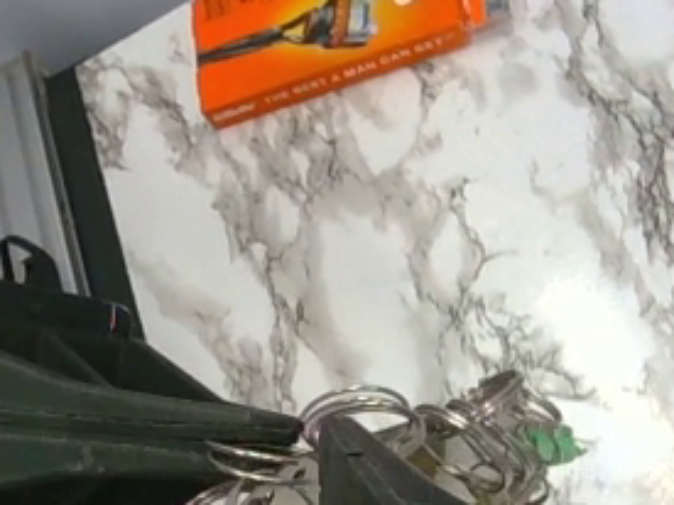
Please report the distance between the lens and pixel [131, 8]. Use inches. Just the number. 29.8
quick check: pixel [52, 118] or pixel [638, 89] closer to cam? pixel [638, 89]
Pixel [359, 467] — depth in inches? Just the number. 4.6
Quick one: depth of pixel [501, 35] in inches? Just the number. 24.6
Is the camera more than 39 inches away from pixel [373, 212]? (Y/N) N
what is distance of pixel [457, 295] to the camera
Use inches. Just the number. 22.0
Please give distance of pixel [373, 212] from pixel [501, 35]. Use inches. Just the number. 5.3
